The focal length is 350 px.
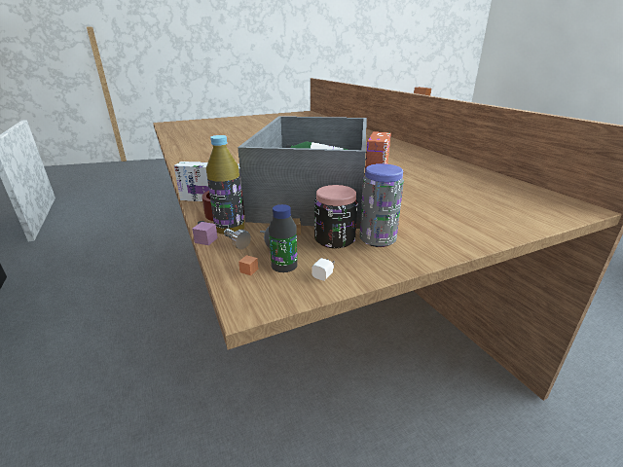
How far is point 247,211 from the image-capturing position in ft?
2.583

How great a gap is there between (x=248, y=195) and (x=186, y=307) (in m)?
0.959

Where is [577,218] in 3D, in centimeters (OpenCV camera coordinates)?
(61.2, -3.5, 81.0)

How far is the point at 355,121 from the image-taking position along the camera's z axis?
1023mm

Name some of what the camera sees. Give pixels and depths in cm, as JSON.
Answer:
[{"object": "cube", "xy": [248, 265], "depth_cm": 60.2}, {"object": "bolt", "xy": [238, 237], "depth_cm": 67.3}, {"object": "bottle", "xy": [282, 239], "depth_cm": 58.8}, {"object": "jar", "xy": [381, 204], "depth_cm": 64.9}]

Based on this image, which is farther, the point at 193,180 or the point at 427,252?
the point at 193,180

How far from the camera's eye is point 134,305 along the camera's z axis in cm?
154.8

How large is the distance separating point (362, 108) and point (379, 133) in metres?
1.042

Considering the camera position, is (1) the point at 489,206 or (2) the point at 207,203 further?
(1) the point at 489,206

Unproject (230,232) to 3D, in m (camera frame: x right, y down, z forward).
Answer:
(-0.162, -0.003, 0.701)

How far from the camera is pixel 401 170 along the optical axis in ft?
2.115

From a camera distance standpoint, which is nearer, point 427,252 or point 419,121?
point 427,252

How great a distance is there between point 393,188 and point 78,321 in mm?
1456

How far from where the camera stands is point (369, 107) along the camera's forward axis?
1.663 m

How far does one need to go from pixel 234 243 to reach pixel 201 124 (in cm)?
139.3

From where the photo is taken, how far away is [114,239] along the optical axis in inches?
82.18

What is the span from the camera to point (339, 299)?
0.553 meters

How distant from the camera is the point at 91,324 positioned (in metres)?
1.445
